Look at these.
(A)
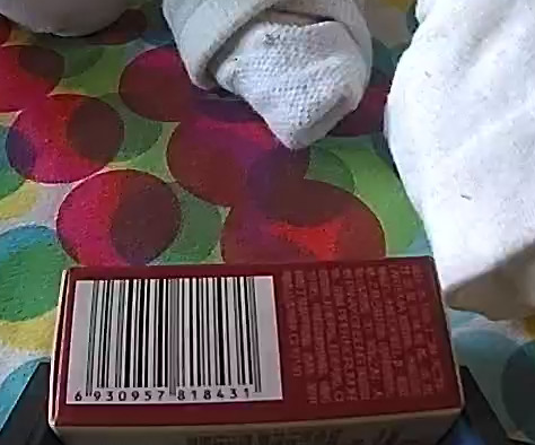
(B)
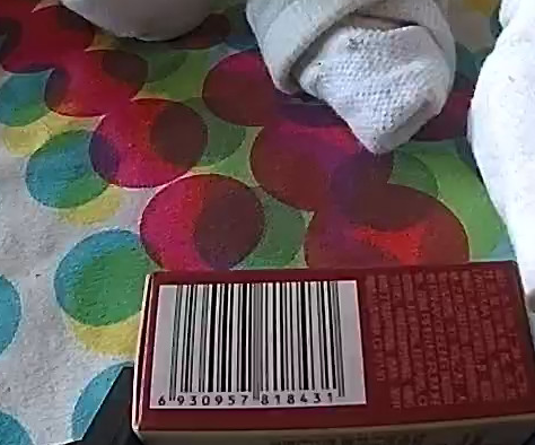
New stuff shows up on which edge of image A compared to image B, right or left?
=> right
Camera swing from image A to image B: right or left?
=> left
